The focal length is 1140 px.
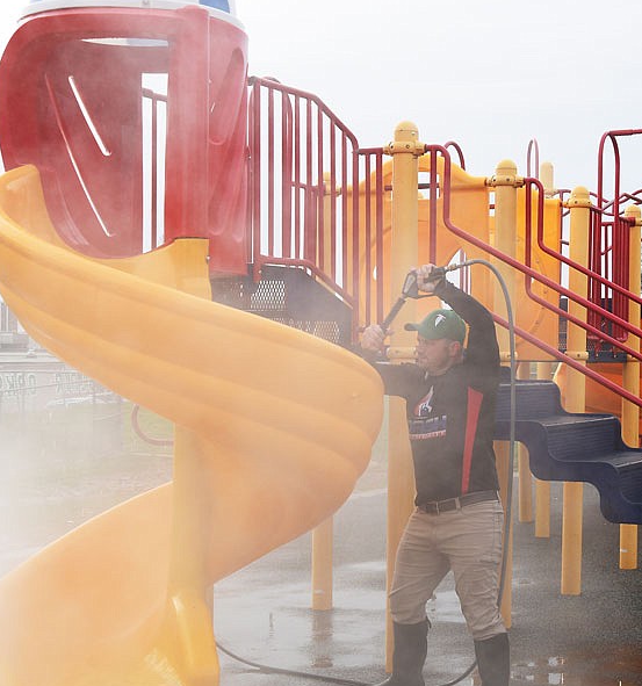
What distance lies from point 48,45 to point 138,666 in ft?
9.26

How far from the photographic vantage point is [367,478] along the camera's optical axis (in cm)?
1622

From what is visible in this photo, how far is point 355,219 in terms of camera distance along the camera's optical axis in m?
6.81

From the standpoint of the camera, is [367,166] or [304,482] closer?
[304,482]

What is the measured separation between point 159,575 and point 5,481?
10.1 meters

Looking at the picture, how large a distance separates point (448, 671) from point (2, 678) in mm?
2703

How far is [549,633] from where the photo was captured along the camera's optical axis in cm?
748

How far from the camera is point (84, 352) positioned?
15.2 feet

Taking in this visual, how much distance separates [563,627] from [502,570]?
2.34 metres

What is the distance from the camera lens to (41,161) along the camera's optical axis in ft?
17.7

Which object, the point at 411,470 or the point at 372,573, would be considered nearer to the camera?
the point at 411,470

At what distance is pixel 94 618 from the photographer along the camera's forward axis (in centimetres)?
562

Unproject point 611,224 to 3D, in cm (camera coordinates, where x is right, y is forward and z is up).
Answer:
(266, 1048, 109)

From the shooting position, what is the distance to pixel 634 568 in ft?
31.8

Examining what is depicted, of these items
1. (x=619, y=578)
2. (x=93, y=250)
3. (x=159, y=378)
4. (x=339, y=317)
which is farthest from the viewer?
(x=619, y=578)

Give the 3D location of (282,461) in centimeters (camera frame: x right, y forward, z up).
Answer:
(-16, 480, -50)

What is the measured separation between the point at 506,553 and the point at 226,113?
2783 millimetres

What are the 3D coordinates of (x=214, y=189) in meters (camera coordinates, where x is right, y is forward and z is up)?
(-0.50, 5.34, 0.72)

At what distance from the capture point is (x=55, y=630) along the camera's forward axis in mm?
5475

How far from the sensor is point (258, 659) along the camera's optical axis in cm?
674

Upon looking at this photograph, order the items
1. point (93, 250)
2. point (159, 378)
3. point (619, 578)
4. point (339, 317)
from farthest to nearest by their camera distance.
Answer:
point (619, 578), point (339, 317), point (93, 250), point (159, 378)

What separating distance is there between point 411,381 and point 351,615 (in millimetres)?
2902

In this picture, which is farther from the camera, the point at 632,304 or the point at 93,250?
the point at 632,304
